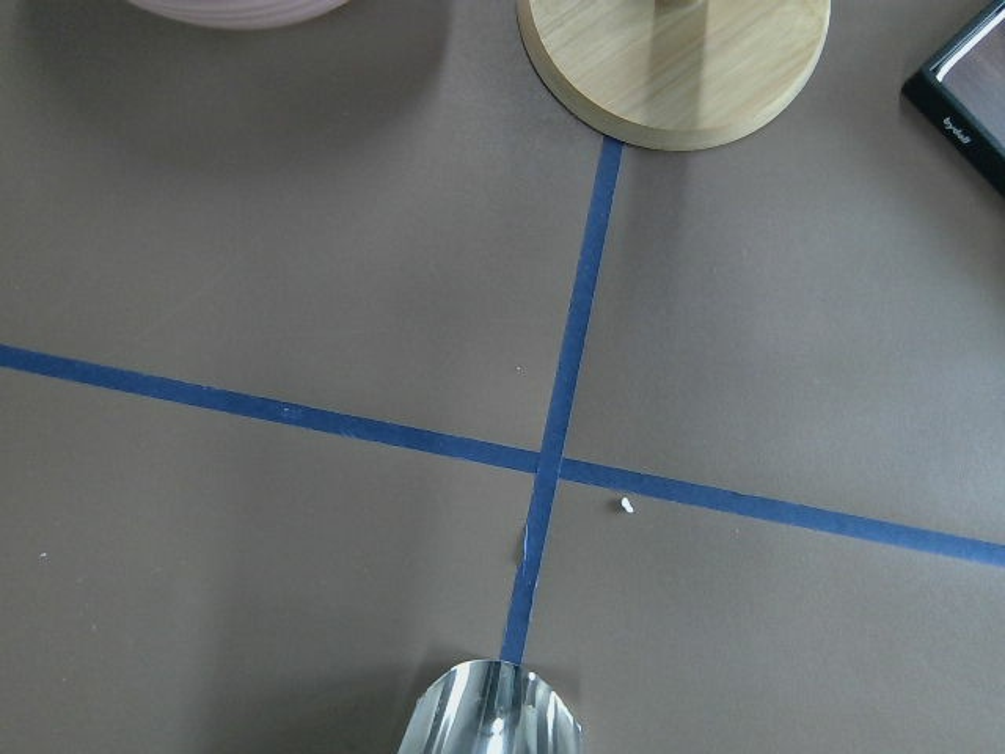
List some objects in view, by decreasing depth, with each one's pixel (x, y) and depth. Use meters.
1. black box: [960, 88], 0.341 m
2. round wooden base: [661, 74], 0.337 m
3. shiny metal cup: [481, 706], 0.308 m

